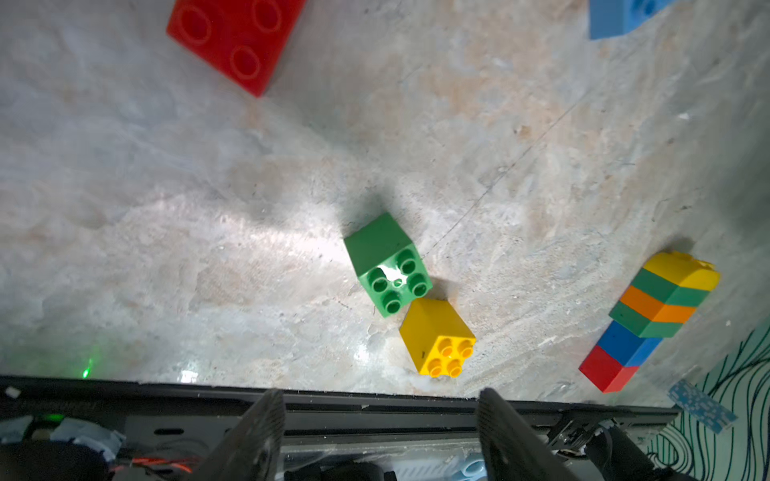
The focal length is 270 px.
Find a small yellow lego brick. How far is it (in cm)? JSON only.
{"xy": [437, 336], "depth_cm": 16.6}
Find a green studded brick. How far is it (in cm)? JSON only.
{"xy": [672, 294], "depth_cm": 25.1}
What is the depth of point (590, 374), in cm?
31.8
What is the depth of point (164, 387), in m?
0.168
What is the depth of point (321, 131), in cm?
13.1
